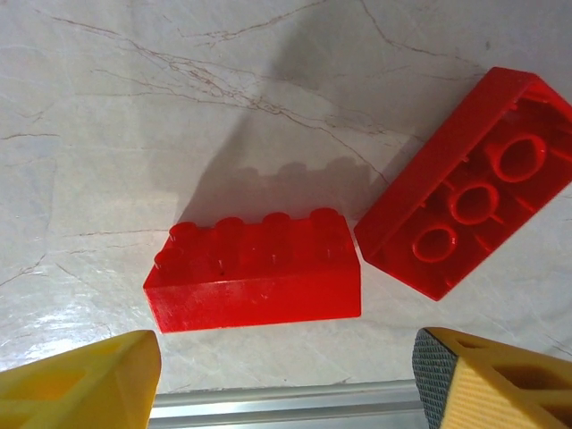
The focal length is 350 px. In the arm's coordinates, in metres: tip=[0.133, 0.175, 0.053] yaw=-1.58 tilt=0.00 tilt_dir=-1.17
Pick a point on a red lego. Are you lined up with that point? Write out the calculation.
Red lego: at (495, 163)
Spot straight below the gripper: (286, 311)
Gap right in the image: about 0.056 m
Gap up in the image: about 0.044 m
Image right, in the arm's axes = (cos(yaw), sin(yaw)) = (cos(-1.58), sin(-1.58)) = (-0.009, -1.000)
Image up, in the arm's axes = (-sin(yaw), cos(yaw)) = (1.000, -0.009)
Move = gap right * image right + gap up * image up = 0.056 * (-0.009, -1.000) + 0.044 * (1.000, -0.009) = (0.043, -0.056) m
Goal = tip + move = (0.133, 0.175) + (0.043, -0.056) = (0.176, 0.119) m
Length of the move = sqrt(0.043^2 + (-0.056)^2) = 0.071 m
Lined up (within 0.02 m)? 0.071 >= 0.02, so no
